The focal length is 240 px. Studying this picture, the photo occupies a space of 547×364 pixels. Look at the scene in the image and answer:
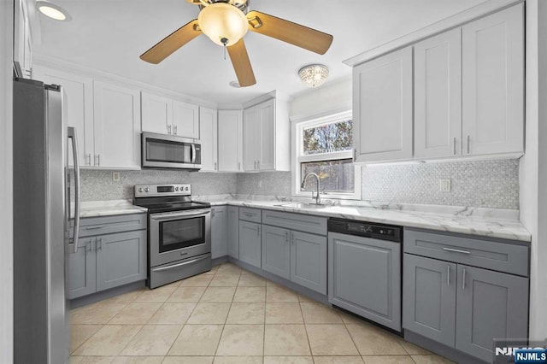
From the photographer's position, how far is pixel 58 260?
1231mm

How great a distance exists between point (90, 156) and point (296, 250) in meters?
2.38

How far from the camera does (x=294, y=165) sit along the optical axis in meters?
3.42

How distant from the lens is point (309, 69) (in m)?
2.43

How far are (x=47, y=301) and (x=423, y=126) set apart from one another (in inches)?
102

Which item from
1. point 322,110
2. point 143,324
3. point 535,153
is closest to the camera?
point 535,153

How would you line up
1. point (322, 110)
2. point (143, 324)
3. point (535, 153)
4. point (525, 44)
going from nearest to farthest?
1. point (535, 153)
2. point (525, 44)
3. point (143, 324)
4. point (322, 110)

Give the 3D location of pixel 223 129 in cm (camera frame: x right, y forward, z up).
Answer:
(-77, 373, 81)

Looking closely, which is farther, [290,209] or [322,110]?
[322,110]

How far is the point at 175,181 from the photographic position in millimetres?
3533

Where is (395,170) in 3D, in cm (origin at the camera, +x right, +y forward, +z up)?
(120, 239, 11)

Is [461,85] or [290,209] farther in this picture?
[290,209]

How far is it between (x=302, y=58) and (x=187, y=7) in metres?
1.11

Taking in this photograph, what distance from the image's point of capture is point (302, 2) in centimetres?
160

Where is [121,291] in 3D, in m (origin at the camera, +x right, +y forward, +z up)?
(-1.60, 2.55, -1.16)

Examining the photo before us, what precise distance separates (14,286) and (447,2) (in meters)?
2.90

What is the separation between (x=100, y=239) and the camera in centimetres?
236

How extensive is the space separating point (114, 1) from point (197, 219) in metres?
2.22

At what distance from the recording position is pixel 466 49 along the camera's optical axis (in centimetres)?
169

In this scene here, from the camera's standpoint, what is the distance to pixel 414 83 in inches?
76.7

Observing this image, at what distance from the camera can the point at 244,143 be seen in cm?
375

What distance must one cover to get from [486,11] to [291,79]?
170 centimetres

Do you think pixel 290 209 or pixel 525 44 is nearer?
pixel 525 44
